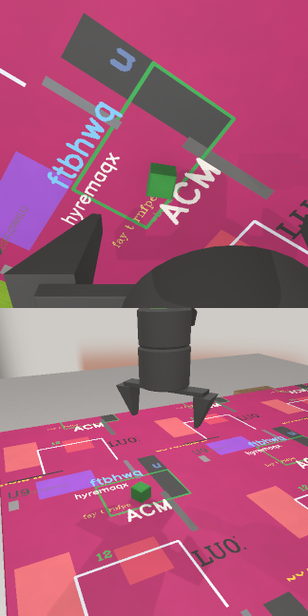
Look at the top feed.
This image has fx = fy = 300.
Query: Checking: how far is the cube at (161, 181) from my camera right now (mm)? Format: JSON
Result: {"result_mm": 262}
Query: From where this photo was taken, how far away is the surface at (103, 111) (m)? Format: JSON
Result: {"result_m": 0.260}
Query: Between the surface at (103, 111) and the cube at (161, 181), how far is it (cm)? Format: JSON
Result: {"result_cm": 7.7}
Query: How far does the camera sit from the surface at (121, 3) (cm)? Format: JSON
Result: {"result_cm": 22.6}
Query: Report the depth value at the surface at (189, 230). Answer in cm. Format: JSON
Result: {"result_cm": 31.3}
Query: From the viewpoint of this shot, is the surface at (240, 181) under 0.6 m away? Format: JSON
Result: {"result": true}
